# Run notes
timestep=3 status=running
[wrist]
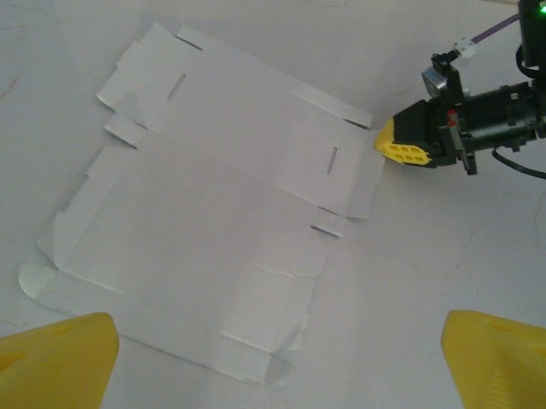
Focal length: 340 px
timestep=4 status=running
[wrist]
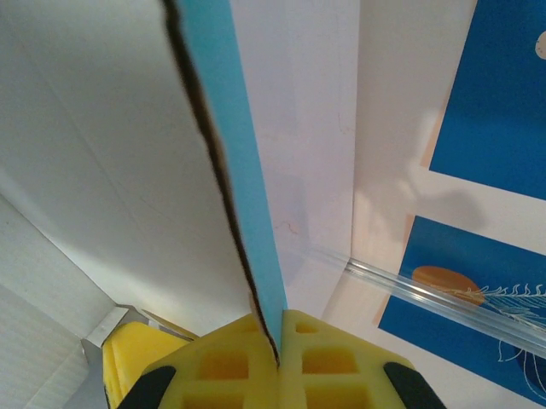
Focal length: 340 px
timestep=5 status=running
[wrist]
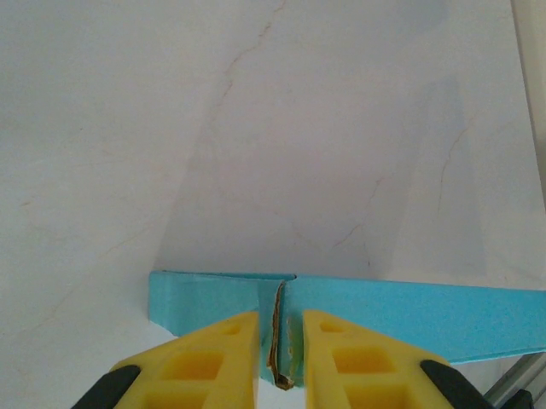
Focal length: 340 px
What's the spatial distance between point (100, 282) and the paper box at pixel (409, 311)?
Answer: 15.3 cm.
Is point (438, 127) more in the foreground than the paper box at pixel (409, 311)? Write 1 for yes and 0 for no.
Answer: 0
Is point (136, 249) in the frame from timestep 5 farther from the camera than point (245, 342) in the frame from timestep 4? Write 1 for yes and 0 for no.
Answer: 1
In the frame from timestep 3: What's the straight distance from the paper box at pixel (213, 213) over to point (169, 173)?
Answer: 6.0 cm.
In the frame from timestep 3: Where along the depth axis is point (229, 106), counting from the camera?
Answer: 38.3 cm.
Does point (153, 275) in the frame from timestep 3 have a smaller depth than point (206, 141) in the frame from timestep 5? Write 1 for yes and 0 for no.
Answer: 0
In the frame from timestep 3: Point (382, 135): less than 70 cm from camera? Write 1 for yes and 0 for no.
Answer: 1
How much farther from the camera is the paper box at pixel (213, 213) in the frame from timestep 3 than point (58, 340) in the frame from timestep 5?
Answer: 16.4 cm.
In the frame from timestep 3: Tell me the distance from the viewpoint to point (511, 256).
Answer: 42.0 cm.
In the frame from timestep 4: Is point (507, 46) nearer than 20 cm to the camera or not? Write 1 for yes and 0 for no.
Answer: 0
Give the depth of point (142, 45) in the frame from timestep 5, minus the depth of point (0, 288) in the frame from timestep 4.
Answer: 4.6 cm.
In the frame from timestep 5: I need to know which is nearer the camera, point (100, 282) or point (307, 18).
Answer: Point (100, 282).
